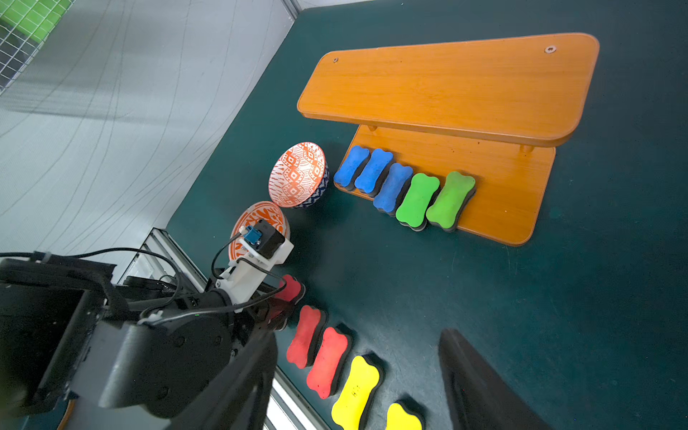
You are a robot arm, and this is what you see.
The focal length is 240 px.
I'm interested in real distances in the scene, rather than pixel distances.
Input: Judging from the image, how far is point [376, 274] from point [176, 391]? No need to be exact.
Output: 0.25 m.
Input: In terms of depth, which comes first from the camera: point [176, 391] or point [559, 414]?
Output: Point [176, 391].
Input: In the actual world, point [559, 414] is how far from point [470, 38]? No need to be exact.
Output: 0.51 m.
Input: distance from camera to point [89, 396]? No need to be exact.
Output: 0.14 m.
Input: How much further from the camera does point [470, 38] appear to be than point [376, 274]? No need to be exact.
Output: 0.09 m.
